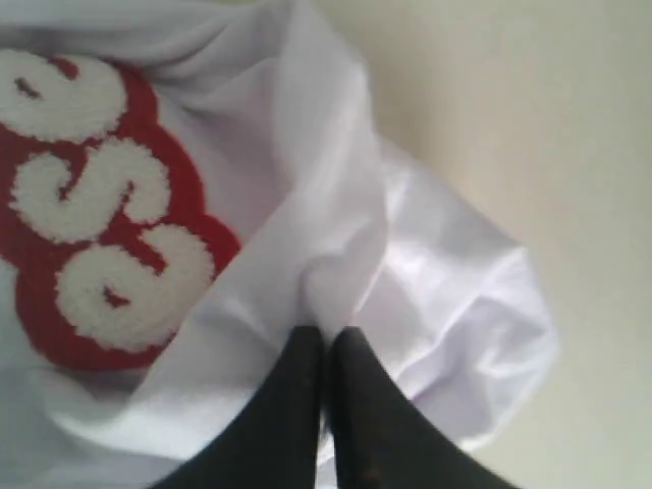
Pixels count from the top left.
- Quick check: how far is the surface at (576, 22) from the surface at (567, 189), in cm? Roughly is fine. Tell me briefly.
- Looks like 9 centimetres.
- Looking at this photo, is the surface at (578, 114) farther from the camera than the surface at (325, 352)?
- Yes
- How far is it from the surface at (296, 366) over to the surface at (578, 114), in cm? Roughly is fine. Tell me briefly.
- Around 24 centimetres.
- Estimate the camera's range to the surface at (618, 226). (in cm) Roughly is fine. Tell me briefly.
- The surface at (618, 226) sits about 29 centimetres away.
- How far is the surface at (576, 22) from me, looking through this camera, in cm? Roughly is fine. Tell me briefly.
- Around 26 centimetres.
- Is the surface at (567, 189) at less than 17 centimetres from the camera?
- No
